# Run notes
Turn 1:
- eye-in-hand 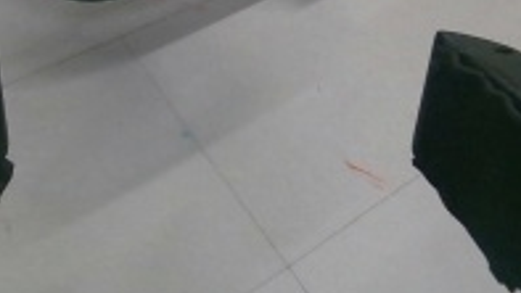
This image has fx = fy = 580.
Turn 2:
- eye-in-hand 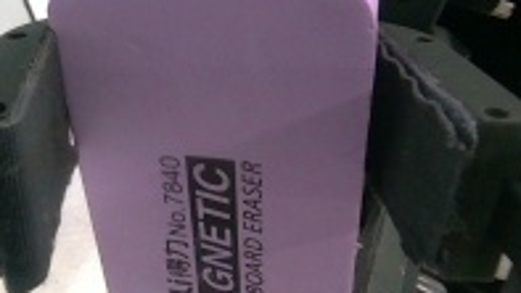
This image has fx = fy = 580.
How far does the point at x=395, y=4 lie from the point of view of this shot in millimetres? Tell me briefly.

Around 191mm.

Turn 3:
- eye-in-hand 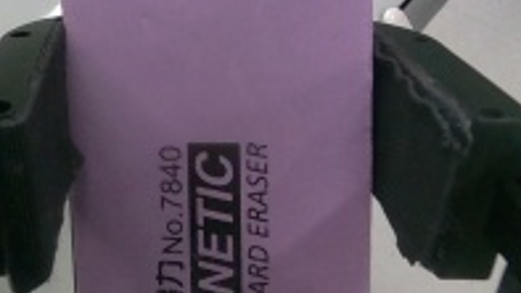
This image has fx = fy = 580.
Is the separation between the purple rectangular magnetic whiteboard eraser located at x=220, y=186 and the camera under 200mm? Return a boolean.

True

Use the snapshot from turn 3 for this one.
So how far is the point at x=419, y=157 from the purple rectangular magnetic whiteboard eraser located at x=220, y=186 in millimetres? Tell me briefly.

Around 32mm.

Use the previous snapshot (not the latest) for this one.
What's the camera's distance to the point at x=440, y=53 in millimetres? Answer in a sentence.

It's roughly 93mm from the lens.

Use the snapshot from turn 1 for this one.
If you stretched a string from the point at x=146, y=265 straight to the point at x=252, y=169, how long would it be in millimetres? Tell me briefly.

Somewhere around 44mm.

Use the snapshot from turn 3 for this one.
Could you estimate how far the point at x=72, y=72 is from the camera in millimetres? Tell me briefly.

Somewhere near 96mm.

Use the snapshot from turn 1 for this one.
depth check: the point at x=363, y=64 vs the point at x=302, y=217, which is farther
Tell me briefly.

The point at x=363, y=64.

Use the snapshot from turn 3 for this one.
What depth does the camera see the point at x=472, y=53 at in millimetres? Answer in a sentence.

Its depth is about 295mm.

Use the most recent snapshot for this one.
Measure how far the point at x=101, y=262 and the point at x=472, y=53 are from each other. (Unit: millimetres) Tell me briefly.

244mm or so.

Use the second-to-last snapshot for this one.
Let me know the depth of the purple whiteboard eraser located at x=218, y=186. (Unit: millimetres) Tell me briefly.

Roughly 97mm from the viewpoint.

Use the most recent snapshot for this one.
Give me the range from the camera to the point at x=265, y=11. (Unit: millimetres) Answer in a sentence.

The depth is 92mm.

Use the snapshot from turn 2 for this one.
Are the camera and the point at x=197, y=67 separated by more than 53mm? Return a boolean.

True

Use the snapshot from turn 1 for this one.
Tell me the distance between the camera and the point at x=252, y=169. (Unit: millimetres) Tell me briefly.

179mm or so.

